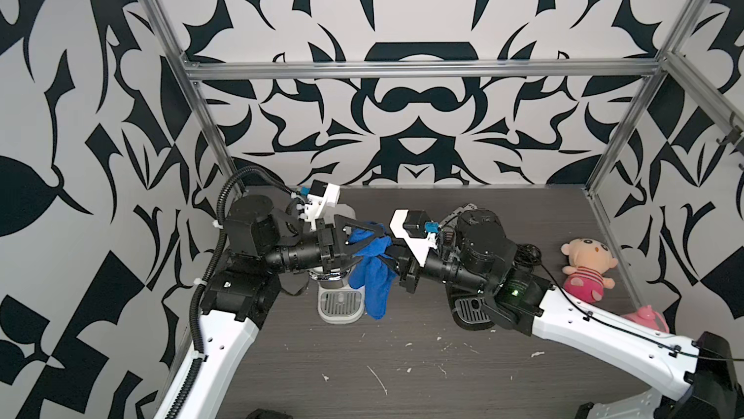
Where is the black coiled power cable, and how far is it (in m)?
(526, 256), 1.025 m
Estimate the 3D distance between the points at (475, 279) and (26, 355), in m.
0.67
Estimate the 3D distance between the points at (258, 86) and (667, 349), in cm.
101.6
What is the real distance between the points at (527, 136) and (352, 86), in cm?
53.8
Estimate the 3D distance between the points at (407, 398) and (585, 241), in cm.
60.3
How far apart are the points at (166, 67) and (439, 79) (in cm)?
67.0
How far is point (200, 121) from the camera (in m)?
1.03
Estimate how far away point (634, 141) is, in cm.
106.4
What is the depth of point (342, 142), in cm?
113.7
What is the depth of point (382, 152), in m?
1.15
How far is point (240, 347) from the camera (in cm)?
47.3
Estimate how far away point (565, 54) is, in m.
0.93
